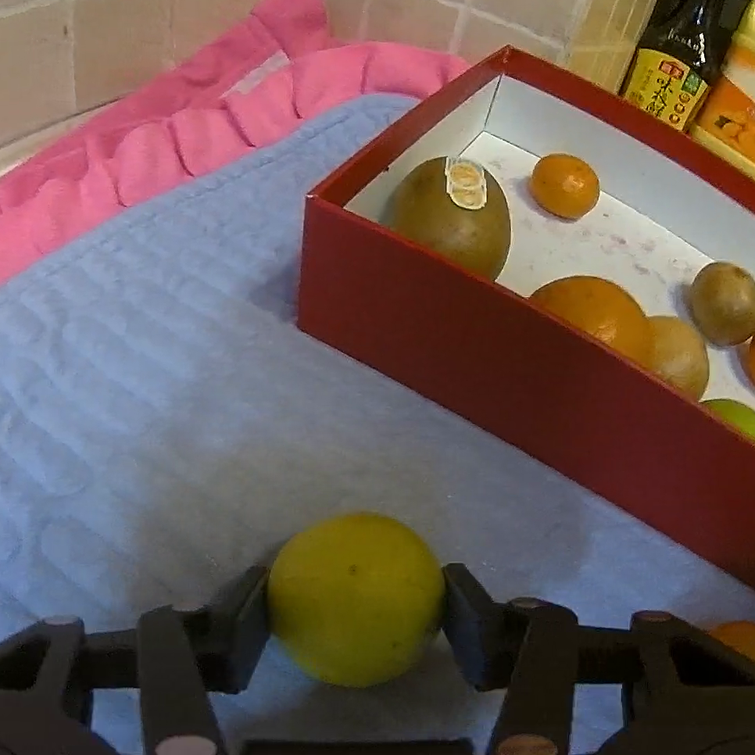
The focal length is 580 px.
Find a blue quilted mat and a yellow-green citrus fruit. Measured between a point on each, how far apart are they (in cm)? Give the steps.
Blue quilted mat: pixel (41, 380), depth ≈ 18.8 cm
Yellow-green citrus fruit: pixel (356, 599), depth ≈ 12.1 cm
Offset in the image plane ≈ 12.6 cm
Depth offset = 18.8 − 12.1 = 6.7 cm
Total distance = √(offset in the image plane² + depth offset²) = √(12.6² + 6.7²) = 14.3 cm
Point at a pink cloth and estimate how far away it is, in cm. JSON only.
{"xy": [119, 153], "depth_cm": 25.4}
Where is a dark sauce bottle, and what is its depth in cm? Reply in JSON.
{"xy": [678, 44], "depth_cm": 40.8}
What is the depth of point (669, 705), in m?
0.060
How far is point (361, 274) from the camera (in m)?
0.192
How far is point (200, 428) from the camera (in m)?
0.191
